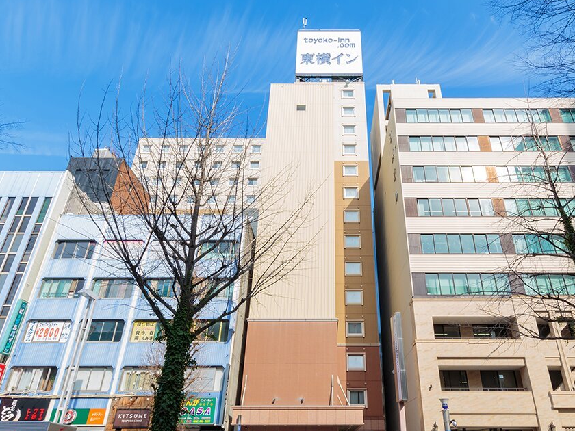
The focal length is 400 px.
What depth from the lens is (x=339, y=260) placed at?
122 feet

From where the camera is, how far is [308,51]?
51.3 m

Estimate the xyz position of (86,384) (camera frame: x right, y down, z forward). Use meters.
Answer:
(-14.51, 12.36, 30.42)

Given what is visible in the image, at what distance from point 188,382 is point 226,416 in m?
3.74

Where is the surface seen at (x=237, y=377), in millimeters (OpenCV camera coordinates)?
(-3840, 12928, 32135)

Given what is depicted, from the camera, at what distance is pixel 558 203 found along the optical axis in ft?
44.9

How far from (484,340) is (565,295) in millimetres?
7039

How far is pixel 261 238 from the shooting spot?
2877 cm

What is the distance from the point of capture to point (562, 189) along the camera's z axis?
2871cm

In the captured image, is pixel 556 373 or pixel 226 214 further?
pixel 556 373

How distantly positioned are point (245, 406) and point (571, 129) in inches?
1342

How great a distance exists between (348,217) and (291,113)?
1295 centimetres

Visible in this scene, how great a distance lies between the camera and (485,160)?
31.6m

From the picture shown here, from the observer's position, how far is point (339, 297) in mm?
35530

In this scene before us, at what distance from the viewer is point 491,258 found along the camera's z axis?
27.7 meters

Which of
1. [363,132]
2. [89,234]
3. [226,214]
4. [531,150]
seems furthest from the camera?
[363,132]

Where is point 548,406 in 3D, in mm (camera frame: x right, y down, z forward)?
(16119, 11786, 23204)

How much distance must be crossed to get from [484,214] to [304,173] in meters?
16.9

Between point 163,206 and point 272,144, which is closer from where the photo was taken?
point 163,206

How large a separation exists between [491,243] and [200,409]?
23.7 m

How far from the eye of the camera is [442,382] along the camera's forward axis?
26.7 metres

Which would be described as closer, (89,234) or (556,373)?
(556,373)

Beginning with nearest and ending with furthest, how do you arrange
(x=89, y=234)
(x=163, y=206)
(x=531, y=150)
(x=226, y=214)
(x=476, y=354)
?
1. (x=163, y=206)
2. (x=226, y=214)
3. (x=476, y=354)
4. (x=531, y=150)
5. (x=89, y=234)
